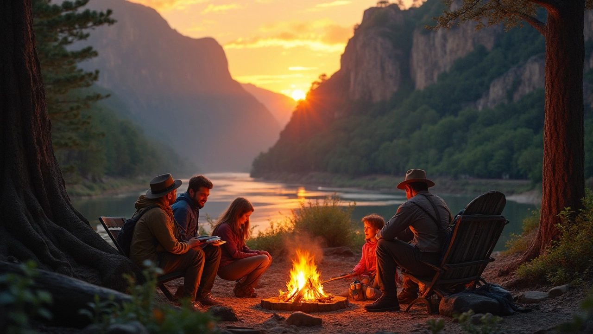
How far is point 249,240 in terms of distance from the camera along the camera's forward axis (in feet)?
36.6

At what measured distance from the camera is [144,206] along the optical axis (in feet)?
16.5

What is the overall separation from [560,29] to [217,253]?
5.12m

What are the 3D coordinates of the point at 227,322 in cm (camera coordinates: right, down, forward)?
(-58, 132, 463)

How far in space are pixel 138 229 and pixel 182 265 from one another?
555mm

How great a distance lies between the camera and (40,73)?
537cm

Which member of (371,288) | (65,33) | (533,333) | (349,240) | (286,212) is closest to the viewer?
(533,333)

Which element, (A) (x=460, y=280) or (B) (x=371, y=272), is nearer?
(A) (x=460, y=280)

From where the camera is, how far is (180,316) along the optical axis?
2480 mm

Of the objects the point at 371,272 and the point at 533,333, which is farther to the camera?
the point at 371,272

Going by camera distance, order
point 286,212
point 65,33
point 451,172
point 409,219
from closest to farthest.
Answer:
point 409,219 → point 65,33 → point 286,212 → point 451,172

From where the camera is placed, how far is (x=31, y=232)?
4457 mm

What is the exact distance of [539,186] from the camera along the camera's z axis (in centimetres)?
4419

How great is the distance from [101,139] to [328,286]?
181 feet

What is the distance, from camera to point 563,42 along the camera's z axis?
22.7 ft

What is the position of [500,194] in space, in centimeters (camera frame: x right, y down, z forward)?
(185, 25, 495)

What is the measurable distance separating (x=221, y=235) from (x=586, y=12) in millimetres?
69517

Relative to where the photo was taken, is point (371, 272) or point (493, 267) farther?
point (493, 267)

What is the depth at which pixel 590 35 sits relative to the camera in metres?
71.9

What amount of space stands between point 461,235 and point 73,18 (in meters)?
16.1

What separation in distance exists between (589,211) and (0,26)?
6587mm

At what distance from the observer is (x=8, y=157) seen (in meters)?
4.79

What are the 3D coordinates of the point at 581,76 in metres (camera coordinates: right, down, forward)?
(3.61, -1.14, 6.90)
